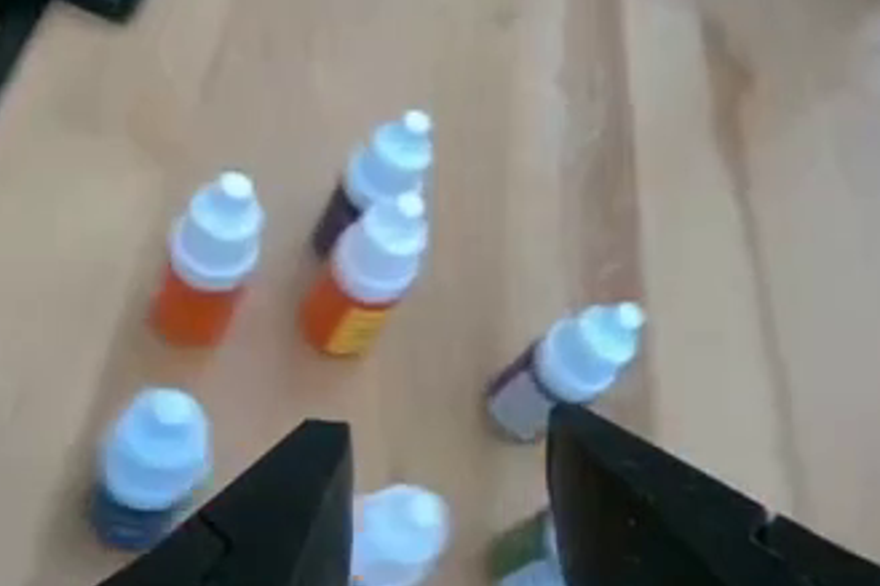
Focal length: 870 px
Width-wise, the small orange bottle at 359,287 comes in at 1.7 cm.
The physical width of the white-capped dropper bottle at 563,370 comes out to 1.8 cm.
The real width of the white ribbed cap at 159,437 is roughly 1.7 cm.
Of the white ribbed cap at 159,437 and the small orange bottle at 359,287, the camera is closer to the white ribbed cap.
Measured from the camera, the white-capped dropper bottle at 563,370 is 19.1 cm away.
